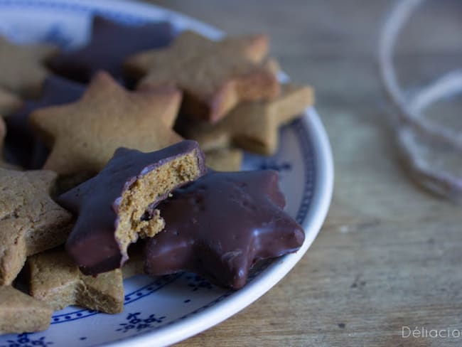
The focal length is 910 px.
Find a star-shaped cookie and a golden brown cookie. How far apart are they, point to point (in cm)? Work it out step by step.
Star-shaped cookie: pixel (222, 227), depth ≈ 32.9 cm
Golden brown cookie: pixel (210, 72), depth ≈ 40.3 cm
Offset across the image ≈ 6.4 cm
Depth offset = 40.3 − 32.9 = 7.4 cm
Straight-line distance = √(offset across the image² + depth offset²) = √(6.4² + 7.4²) = 9.8 cm
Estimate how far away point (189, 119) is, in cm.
40.9
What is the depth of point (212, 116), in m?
0.39
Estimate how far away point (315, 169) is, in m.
0.39
